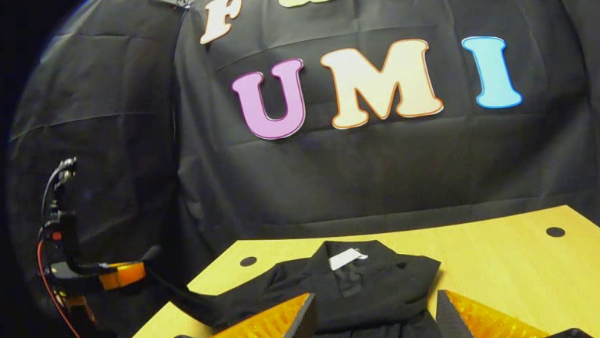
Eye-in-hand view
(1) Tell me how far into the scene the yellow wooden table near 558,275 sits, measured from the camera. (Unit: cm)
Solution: around 23.5 cm
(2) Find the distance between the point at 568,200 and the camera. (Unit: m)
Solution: around 0.572 m
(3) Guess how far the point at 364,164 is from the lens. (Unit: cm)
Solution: around 84.6 cm
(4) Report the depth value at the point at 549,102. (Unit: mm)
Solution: around 544 mm
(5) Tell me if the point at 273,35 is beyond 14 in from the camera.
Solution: yes
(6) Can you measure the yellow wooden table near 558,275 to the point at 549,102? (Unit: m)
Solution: around 0.725 m
